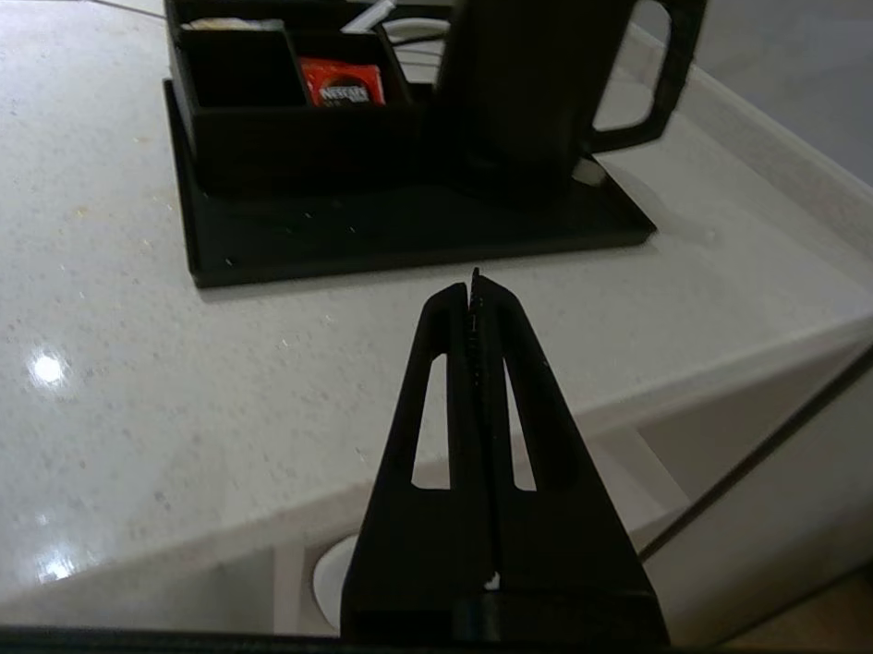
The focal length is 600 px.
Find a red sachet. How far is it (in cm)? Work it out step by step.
Location: (341, 81)
Opposite edges: (304, 81), (381, 81)
Apparent size = 381 - 304 = 77 px
True size ≈ 6.2 cm
Depth = focal length · true size / apparent size = 600 · 6.2 / 77 = 48.3 cm
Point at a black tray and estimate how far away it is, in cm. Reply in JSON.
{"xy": [400, 235], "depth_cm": 42.1}
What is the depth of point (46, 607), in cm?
23.5
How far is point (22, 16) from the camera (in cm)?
54.9
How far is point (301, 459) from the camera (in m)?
0.298
